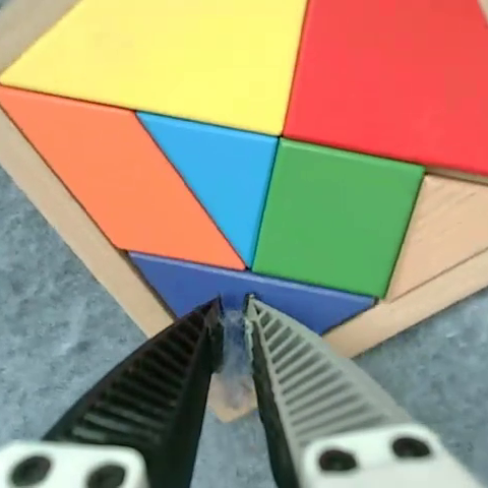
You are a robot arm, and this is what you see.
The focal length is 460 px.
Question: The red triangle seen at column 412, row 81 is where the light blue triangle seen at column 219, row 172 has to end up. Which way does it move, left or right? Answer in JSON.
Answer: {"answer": "right"}

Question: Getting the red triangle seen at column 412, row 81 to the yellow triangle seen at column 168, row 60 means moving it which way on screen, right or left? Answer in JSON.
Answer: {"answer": "left"}

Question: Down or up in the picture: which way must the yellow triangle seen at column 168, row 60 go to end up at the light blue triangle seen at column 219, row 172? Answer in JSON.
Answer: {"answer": "down"}

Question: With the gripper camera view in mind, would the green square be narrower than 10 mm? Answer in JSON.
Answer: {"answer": false}

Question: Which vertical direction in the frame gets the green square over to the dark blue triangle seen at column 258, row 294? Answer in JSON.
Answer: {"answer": "down"}

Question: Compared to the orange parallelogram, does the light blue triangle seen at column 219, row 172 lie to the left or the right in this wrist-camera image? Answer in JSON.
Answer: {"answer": "right"}

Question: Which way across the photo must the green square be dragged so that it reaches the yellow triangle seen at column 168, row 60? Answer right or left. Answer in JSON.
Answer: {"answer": "left"}

